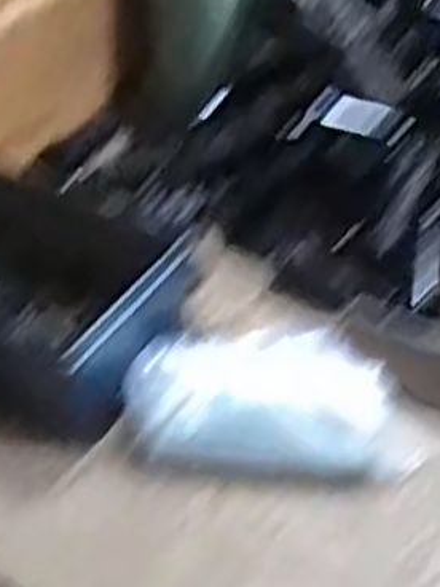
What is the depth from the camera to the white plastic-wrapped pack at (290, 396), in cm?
43.6
